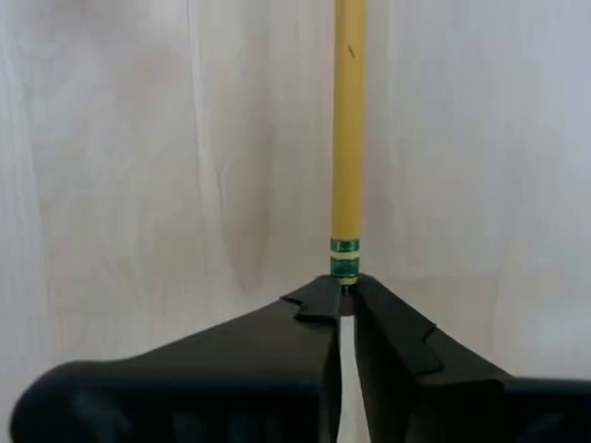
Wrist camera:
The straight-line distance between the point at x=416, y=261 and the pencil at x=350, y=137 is 0.052 m.
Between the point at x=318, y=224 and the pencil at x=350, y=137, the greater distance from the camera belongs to the point at x=318, y=224.
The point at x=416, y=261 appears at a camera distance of 0.127 m.
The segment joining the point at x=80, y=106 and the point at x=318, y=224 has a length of 0.074 m.
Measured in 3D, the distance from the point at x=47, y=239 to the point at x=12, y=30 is 0.056 m.
